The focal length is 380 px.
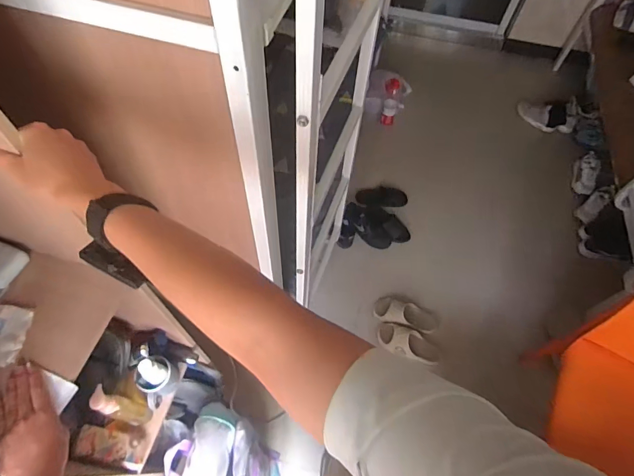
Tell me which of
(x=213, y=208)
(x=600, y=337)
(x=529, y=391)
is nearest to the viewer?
(x=213, y=208)

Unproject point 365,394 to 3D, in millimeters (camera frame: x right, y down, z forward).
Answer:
(31, 100, 244)

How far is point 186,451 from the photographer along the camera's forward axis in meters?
1.043

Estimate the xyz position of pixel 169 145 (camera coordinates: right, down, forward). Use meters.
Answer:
(-0.240, -0.150, 0.620)

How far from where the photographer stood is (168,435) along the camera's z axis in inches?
49.19

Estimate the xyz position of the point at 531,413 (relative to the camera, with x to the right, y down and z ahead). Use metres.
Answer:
(1.068, 0.874, 1.895)

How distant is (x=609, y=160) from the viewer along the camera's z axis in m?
2.011

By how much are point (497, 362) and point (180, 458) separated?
169.1 centimetres

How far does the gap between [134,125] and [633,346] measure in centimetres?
171.0

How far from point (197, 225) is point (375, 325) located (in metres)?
1.129

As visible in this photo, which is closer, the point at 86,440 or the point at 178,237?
the point at 178,237

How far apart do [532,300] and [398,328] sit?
31.00 inches

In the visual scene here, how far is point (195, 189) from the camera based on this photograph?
695 millimetres

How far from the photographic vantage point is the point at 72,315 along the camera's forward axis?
24.78 inches

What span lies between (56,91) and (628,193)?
198.6cm

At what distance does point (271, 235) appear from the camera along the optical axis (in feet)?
2.523

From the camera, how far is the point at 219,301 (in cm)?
32.1

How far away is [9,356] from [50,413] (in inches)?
5.11

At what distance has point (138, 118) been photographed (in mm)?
589

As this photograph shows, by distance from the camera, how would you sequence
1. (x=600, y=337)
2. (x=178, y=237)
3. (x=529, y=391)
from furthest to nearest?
(x=529, y=391) → (x=600, y=337) → (x=178, y=237)

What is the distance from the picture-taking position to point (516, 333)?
196.9cm

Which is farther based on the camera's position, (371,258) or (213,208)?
(371,258)

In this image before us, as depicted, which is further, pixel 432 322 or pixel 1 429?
pixel 432 322
